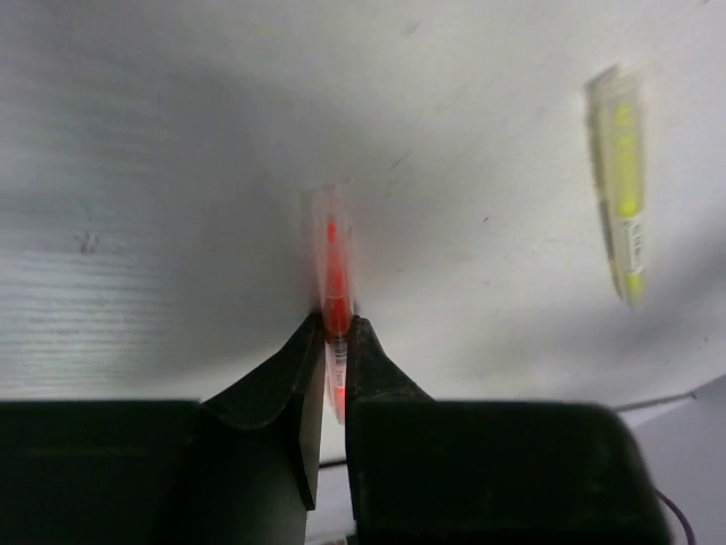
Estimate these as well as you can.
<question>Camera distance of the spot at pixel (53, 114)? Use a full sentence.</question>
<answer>The estimated depth of the spot at pixel (53, 114) from the camera is 7.2 cm.</answer>
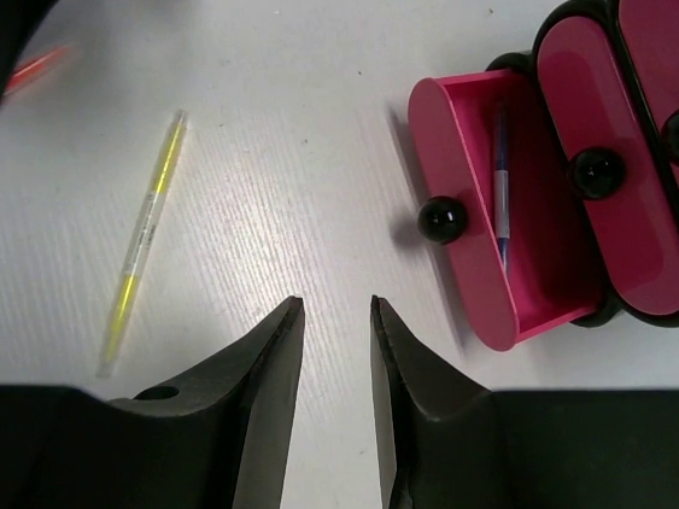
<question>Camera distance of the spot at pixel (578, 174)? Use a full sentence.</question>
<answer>The estimated depth of the spot at pixel (578, 174) from the camera is 25.8 cm.</answer>
